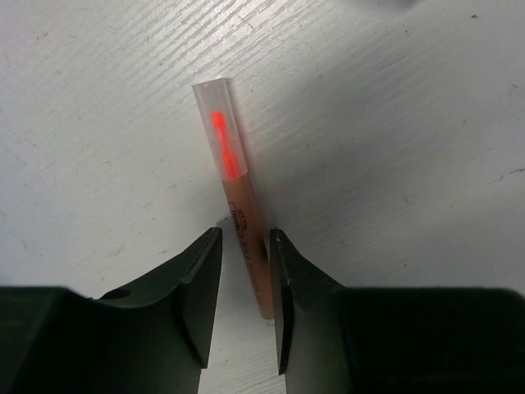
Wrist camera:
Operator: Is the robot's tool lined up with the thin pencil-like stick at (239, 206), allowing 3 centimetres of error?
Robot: Yes
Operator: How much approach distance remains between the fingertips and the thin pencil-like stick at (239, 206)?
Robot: I'd say 0.005 metres.
